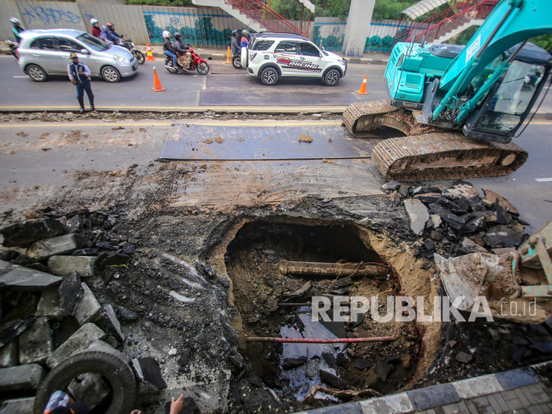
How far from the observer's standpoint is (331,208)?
555cm

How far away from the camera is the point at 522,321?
3479mm

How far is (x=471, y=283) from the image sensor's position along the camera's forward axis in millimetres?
3778

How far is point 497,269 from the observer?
12.1 ft

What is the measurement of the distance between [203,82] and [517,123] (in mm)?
10281

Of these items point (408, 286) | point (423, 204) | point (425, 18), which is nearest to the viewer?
point (408, 286)

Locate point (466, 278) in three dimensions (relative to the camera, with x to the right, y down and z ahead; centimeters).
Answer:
(255, 96, 385)

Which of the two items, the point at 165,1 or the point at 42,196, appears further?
the point at 165,1

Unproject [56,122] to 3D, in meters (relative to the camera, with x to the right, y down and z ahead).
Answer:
(-5.86, -2.26, 8.00)

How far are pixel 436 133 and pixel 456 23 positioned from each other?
43.8 feet

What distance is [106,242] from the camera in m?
4.48

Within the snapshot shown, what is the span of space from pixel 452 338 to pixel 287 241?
3.15 meters

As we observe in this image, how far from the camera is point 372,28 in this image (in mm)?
17366

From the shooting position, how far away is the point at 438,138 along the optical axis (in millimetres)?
6723

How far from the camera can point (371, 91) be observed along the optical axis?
1187 centimetres

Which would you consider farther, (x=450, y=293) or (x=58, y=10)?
(x=58, y=10)

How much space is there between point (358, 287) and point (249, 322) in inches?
80.7

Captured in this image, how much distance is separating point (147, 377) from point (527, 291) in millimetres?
4382

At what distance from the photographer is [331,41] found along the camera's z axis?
17.5 m

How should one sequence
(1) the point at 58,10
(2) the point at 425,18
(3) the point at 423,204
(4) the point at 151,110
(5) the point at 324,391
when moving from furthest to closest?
(2) the point at 425,18
(1) the point at 58,10
(4) the point at 151,110
(3) the point at 423,204
(5) the point at 324,391

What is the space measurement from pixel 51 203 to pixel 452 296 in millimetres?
6695

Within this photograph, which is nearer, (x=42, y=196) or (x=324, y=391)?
(x=324, y=391)

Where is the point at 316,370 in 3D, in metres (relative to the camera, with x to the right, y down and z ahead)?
(0.59, 2.34, 4.18)
